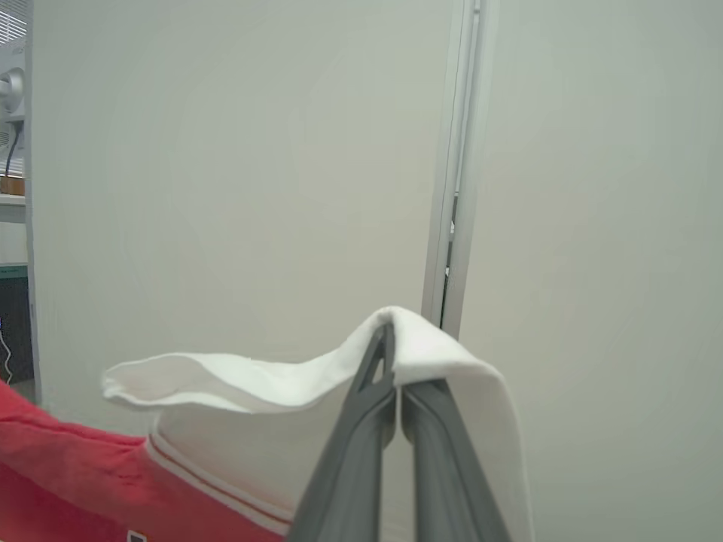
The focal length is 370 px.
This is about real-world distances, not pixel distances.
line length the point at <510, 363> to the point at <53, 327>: 107.1 cm
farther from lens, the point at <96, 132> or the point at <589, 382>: the point at <96, 132>
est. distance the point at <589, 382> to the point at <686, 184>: 34.1 cm
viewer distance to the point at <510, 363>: 61.5 cm
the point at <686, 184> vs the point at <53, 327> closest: the point at <686, 184>
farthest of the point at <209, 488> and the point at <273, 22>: the point at <273, 22>
